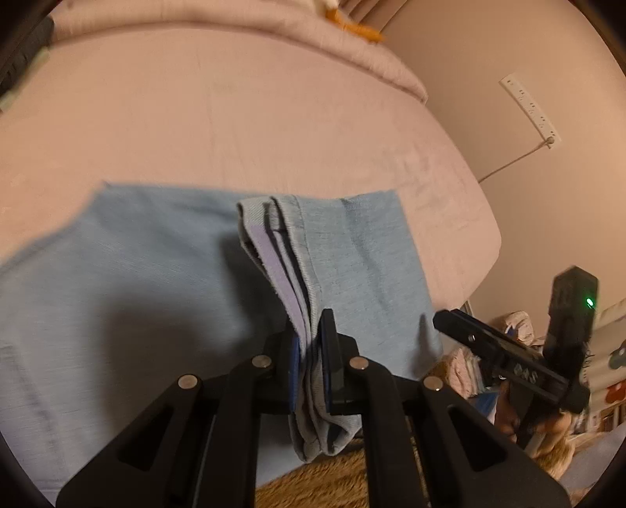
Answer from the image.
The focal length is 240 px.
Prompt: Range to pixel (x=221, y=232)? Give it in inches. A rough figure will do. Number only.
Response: 6

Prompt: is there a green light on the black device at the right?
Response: Yes, a small green light is lit on it.

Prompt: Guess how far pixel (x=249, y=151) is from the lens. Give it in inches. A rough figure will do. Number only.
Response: 8

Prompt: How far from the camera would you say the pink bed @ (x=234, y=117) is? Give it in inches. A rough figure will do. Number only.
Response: 8

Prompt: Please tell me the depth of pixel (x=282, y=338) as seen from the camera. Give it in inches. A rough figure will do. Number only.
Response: 4

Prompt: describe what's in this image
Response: A black gripper is pinching a folded piece of light blue denim clothing on a pink bed, with another black device held by a hand at the right and a white power strip on the wall.

